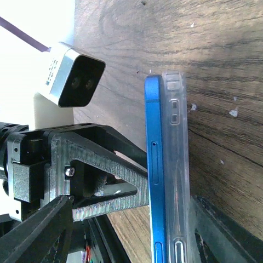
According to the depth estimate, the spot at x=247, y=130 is 11.4 cm from the camera.
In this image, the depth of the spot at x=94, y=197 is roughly 15.8 cm.
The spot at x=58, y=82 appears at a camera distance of 15.3 cm.
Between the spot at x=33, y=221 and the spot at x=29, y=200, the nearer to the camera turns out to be the spot at x=33, y=221.
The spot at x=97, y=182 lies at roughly 18.2 cm from the camera.
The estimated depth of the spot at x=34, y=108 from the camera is 16.9 cm.
